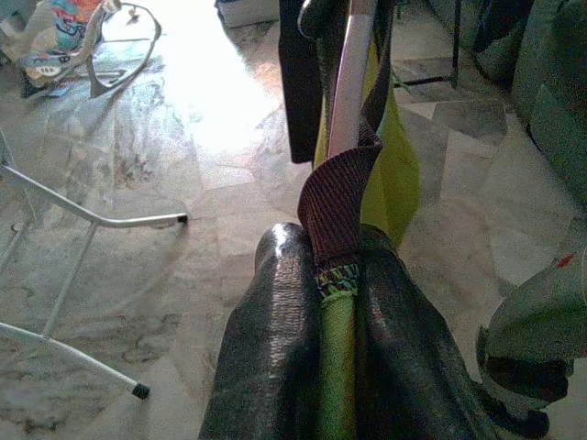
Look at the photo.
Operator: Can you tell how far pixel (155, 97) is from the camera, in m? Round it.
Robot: 1.58 m
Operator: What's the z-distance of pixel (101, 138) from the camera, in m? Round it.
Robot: 1.43 m
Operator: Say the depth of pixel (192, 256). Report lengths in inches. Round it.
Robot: 41 in
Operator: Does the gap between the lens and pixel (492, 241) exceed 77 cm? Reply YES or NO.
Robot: YES
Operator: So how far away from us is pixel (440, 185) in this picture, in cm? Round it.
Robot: 111 cm
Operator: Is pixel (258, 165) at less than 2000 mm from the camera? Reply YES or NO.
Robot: YES
